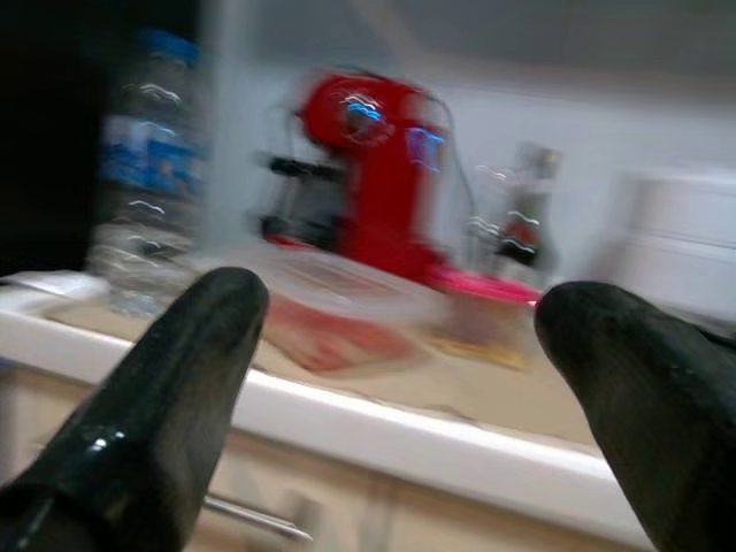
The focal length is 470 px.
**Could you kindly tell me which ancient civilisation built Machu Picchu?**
Machu Picchu was built by the Inca civilisation.

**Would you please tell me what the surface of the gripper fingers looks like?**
Dark and smooth, with shiny highlights

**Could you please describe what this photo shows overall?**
This is a blurry, tilted view of a counter with a white edge, seen between two dark gripper fingers. On it are a large clear plastic bottle, a red machine that looks like a coffee maker, some containers and a dark glass bottle. Below the counter are light wood-coloured cabinet fronts with a metal handle.

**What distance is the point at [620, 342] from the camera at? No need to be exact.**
0.08 m

